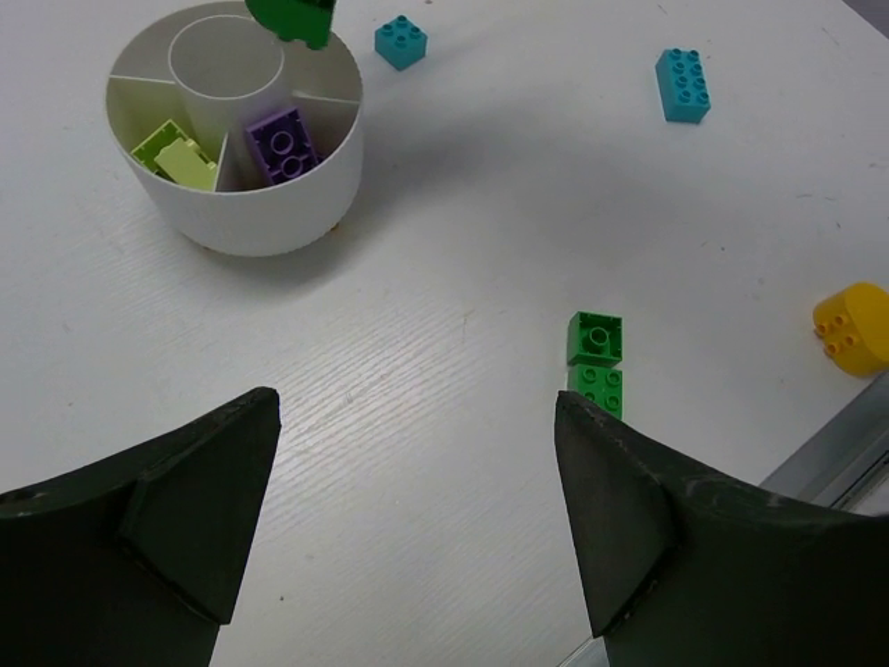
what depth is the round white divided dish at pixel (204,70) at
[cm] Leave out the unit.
31.4
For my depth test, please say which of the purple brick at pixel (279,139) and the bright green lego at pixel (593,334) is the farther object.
bright green lego
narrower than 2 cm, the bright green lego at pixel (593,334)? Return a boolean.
false
